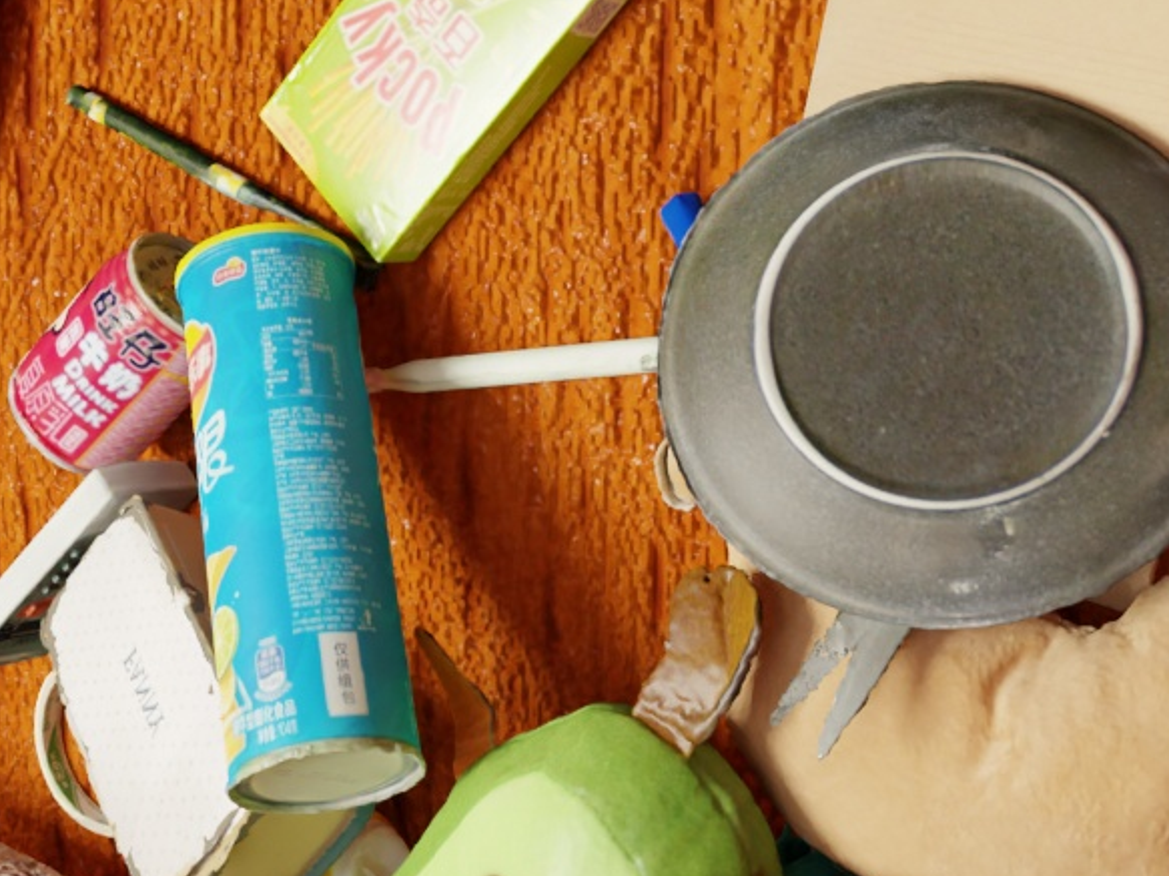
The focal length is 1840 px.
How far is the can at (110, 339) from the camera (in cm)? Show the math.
Edge pixels: (190, 244), (18, 427)
True size parallel to the image plane ~ 10.7 cm
Apparent size = sqrt((190 - 18)**2 + (427 - 244)**2) = 251 px
Depth = focal length * true size / apparent size = 1840 * 10.7 / 251 = 78.4 cm
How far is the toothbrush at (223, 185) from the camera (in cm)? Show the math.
Edge pixels: (69, 88), (376, 275)
True size parallel to the image plane ~ 15.3 cm
Apparent size = sqrt((376 - 69)**2 + (275 - 88)**2) = 359 px
Depth = focal length * true size / apparent size = 1840 * 15.3 / 359 = 78.4 cm
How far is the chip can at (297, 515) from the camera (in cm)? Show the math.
Edge pixels: (264, 225), (331, 809)
True size parallel to the image plane ~ 21.7 cm
Apparent size = sqrt((331 - 264)**2 + (809 - 225)**2) = 588 px
Depth = focal length * true size / apparent size = 1840 * 21.7 / 588 = 67.9 cm
